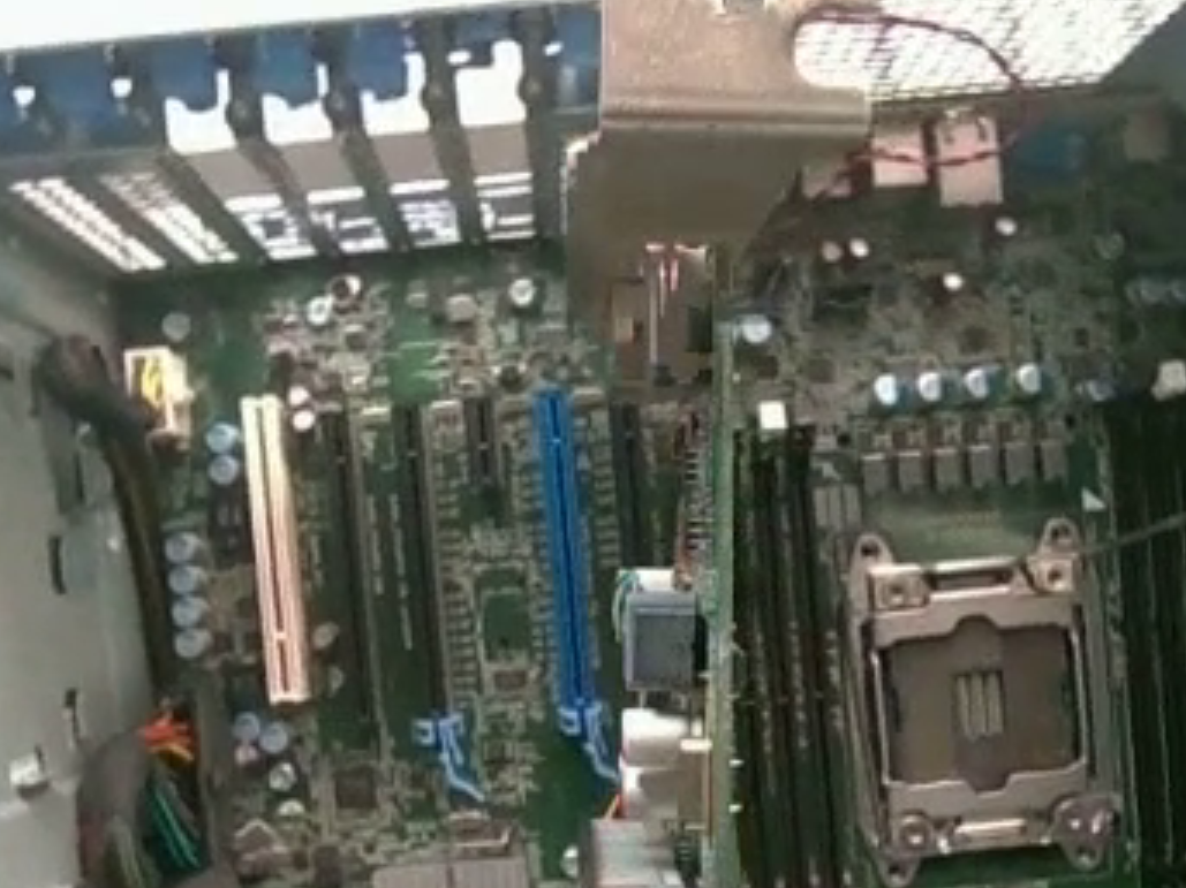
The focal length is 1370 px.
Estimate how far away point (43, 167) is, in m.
0.287
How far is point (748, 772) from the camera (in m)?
0.392
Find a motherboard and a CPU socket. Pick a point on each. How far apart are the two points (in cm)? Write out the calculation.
Motherboard: at (959, 423), depth ≈ 39.2 cm
CPU socket: at (976, 658), depth ≈ 39.3 cm
Offset in the image plane ≈ 6.8 cm
Depth offset = 39.3 − 39.2 = 0.1 cm
Straight-line distance = √(offset in the image plane² + depth offset²) = √(6.8² + 0.1²) = 6.8 cm
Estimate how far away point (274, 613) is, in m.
0.379
